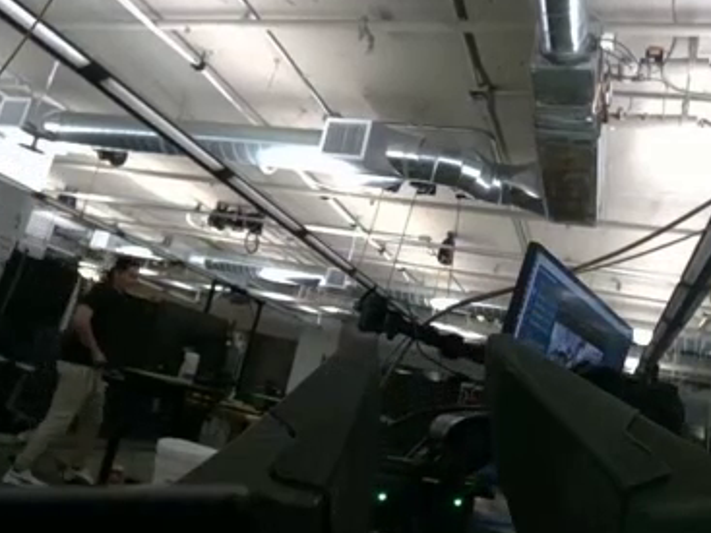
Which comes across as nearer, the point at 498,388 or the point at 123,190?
the point at 498,388

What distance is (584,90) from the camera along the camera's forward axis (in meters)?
2.555

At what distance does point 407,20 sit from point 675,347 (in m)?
3.653

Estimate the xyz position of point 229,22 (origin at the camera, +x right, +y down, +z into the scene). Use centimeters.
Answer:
(-67.3, -130.7, 334.2)

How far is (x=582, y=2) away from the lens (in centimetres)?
216.3

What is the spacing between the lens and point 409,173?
3.696 meters

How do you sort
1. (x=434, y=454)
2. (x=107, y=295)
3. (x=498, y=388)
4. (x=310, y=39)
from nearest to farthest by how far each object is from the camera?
1. (x=498, y=388)
2. (x=434, y=454)
3. (x=310, y=39)
4. (x=107, y=295)

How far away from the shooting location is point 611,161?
3557mm

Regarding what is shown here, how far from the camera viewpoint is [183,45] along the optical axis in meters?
3.631

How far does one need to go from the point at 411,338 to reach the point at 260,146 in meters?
2.724

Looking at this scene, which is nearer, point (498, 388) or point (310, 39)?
point (498, 388)

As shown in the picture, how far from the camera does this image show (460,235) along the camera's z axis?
5.297 m

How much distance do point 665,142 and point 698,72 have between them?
0.538 meters

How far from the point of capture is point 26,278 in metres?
4.147

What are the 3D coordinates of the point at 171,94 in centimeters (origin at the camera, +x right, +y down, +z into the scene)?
(-123.6, -116.2, 423.1)

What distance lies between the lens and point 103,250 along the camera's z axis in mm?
5560

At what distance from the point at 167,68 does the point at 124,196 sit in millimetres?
1858

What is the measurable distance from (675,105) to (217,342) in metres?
3.540

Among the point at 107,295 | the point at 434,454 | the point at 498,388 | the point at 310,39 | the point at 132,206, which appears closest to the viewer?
the point at 498,388

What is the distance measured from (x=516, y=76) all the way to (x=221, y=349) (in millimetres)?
3009

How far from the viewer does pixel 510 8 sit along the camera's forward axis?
2.767 m

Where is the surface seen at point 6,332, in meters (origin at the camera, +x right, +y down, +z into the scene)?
(-2.184, 0.411, 3.998)
